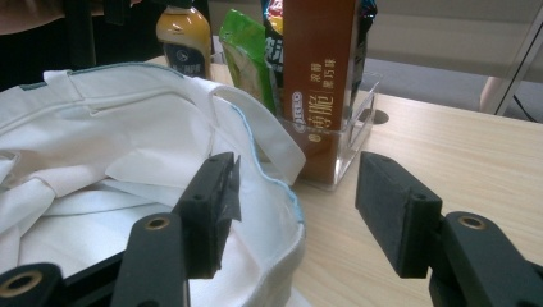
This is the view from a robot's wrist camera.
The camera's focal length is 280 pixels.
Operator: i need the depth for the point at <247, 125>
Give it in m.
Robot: 0.147
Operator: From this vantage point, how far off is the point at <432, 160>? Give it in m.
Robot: 0.331
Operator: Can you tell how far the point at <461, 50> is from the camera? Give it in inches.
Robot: 48.9
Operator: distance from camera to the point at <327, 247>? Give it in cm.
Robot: 24.4
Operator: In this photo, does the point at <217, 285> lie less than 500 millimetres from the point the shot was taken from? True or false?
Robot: True.
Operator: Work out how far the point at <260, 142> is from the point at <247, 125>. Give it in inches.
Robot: 2.3
